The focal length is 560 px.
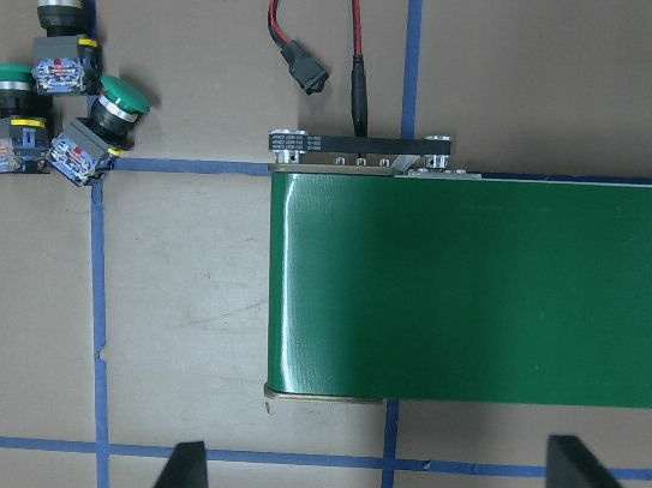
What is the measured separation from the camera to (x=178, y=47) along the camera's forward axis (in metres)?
0.421

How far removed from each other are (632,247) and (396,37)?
0.219 m

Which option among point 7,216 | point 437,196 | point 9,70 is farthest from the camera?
point 7,216

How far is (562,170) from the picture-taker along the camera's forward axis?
0.422 metres

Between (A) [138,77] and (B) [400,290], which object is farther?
(A) [138,77]

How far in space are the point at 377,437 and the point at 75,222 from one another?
0.301 meters

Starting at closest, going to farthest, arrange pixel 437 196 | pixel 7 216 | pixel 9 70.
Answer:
pixel 437 196 → pixel 9 70 → pixel 7 216

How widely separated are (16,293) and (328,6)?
0.335 metres

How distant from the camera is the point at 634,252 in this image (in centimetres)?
35.9

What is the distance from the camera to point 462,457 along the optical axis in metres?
0.460

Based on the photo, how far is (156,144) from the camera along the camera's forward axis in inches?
17.04

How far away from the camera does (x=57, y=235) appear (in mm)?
446

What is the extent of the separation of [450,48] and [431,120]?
0.175 feet

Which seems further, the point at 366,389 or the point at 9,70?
the point at 9,70

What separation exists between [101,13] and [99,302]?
0.735ft

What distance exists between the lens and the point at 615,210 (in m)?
0.355

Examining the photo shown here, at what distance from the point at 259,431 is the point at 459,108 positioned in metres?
0.304

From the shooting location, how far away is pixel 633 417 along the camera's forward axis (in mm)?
449

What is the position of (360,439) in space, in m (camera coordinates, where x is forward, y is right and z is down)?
(0.460, 0.029, 0.162)

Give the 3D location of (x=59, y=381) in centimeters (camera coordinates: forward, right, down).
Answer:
(46.2, -22.1, 11.5)

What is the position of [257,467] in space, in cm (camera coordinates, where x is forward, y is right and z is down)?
(46.7, -5.8, 18.8)

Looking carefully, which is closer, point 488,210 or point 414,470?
point 488,210

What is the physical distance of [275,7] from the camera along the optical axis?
0.411 metres
